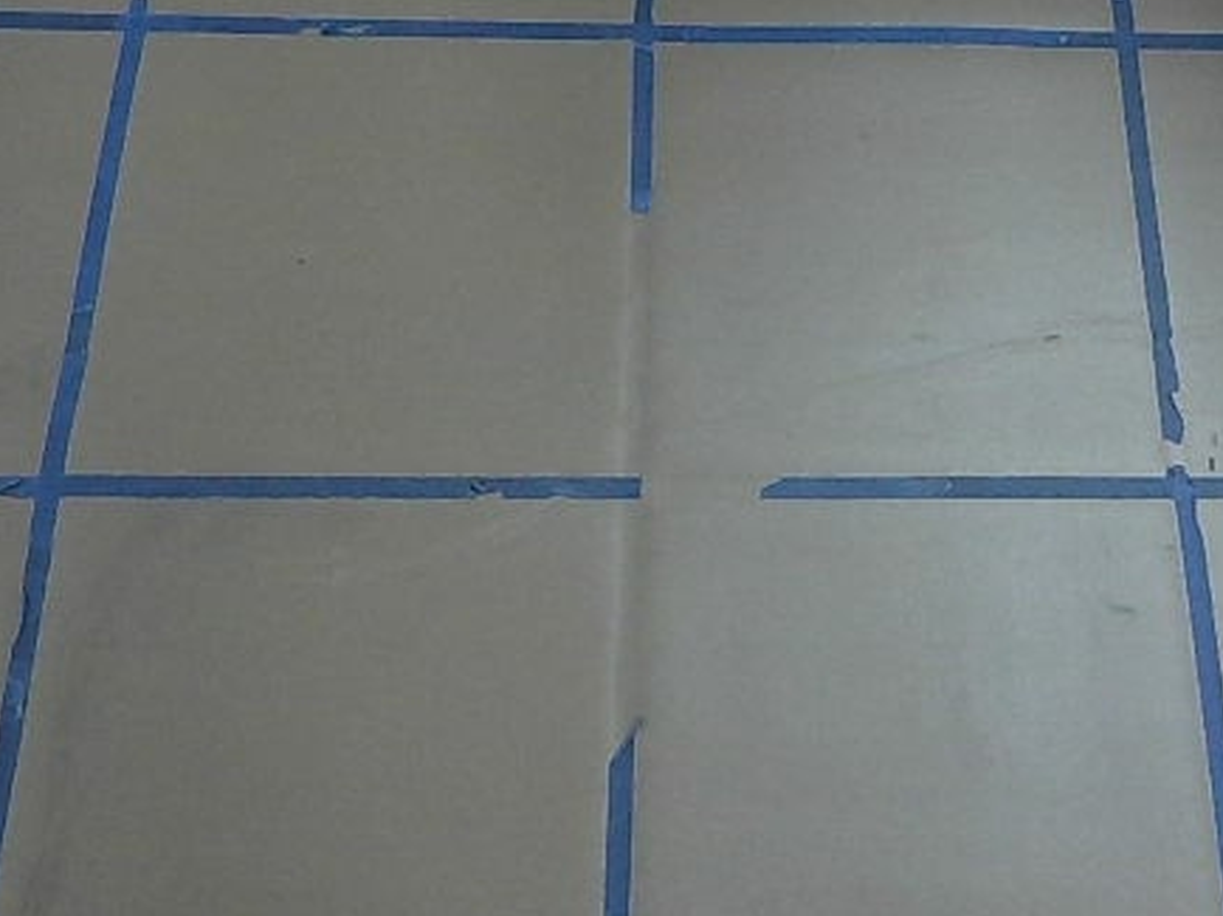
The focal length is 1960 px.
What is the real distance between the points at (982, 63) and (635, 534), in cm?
29.6
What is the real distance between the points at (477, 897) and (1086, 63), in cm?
48.3
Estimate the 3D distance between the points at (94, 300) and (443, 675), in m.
0.242
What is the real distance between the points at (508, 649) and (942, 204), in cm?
29.0
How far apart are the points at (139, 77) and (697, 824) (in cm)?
44.5
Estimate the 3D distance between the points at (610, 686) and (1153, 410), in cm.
27.1
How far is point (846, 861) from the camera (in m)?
0.778
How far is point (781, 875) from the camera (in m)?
0.774
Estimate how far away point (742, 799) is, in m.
0.791
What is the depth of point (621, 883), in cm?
77.0
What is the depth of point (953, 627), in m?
0.829
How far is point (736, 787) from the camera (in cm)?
79.3
